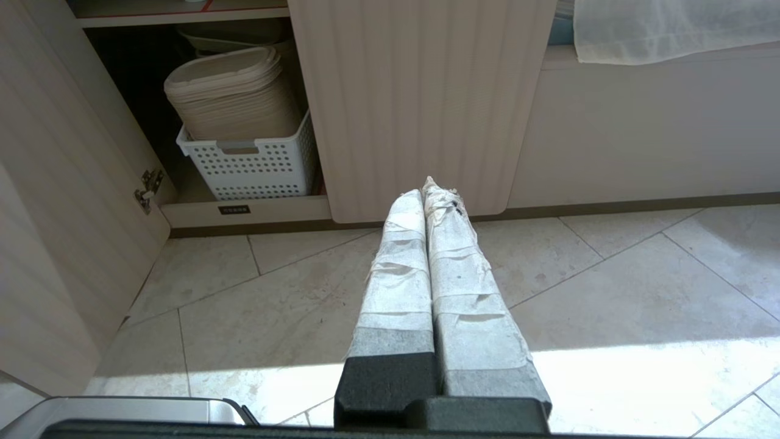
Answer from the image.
The white cloth at (632,32) should sit in the middle of the final image. Trimming is not allowed, only adding canvas: which side, left or right? right
Sliding the basket at (261,168) straight sideways out of the frame, which way is the shorter trip, left or right? left
